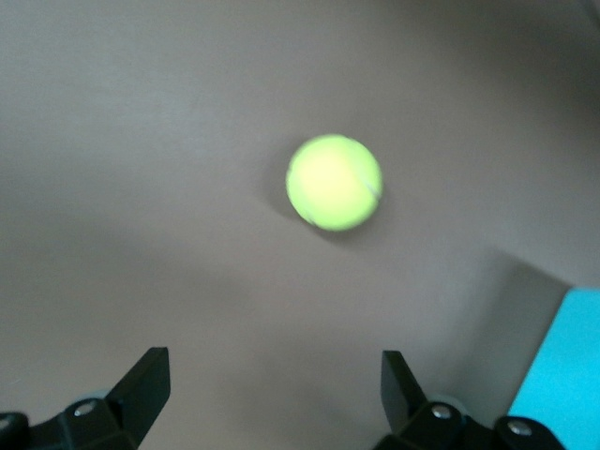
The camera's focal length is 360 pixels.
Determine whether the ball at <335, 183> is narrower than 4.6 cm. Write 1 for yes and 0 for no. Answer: 0
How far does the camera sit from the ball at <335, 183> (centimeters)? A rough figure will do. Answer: roughly 25 cm
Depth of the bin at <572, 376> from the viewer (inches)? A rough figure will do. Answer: roughly 10 in
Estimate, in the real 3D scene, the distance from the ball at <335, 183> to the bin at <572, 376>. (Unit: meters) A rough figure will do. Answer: roughly 0.21 m
